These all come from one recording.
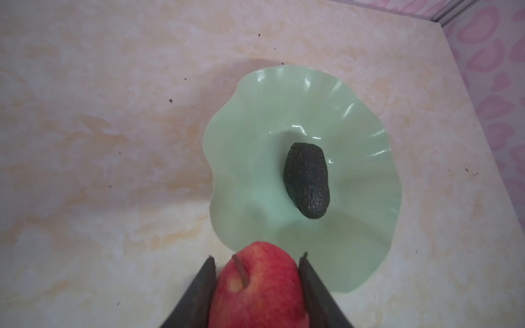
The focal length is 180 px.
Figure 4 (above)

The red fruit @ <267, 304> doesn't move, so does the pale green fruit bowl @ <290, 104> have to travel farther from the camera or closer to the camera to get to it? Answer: Closer
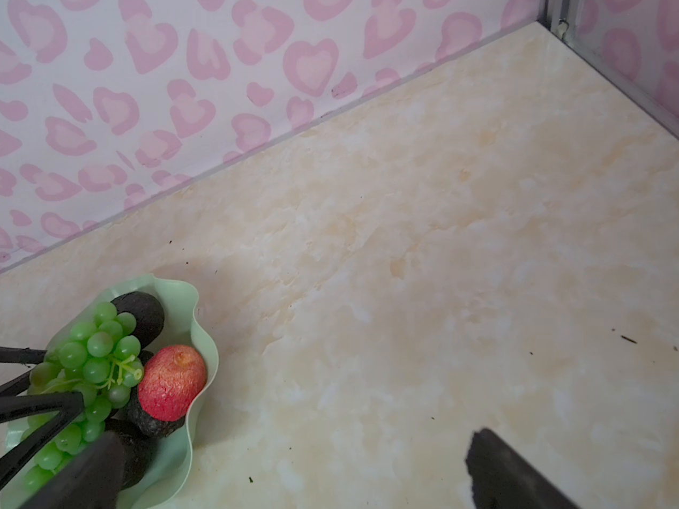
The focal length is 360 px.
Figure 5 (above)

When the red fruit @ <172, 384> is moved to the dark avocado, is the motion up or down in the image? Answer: Up
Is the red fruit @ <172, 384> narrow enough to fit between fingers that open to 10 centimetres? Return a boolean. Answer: True
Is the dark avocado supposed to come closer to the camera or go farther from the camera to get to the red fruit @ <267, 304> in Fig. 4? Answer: Closer
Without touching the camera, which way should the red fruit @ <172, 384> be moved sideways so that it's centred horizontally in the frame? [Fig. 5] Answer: Right
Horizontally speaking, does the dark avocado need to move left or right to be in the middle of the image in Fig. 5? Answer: Right
